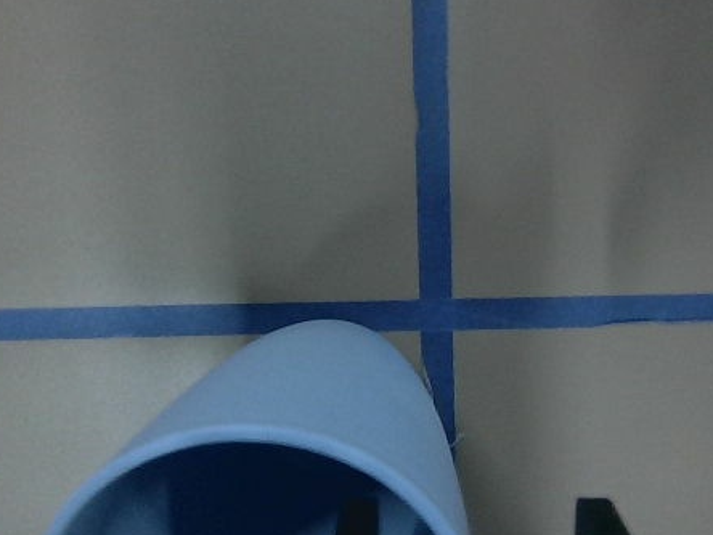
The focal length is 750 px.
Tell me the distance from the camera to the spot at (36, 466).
Close to 0.257 m.

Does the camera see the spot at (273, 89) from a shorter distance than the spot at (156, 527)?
No

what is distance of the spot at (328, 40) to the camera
About 0.222 m from the camera.

